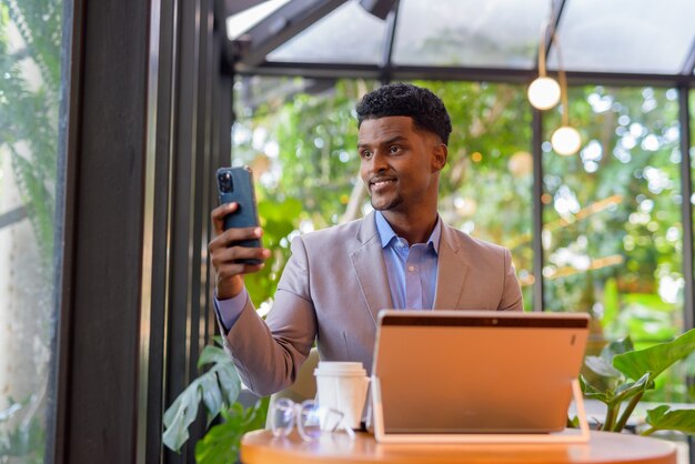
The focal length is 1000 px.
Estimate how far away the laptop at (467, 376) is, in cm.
174.0
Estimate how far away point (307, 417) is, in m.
1.863
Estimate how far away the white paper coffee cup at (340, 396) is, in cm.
186.8
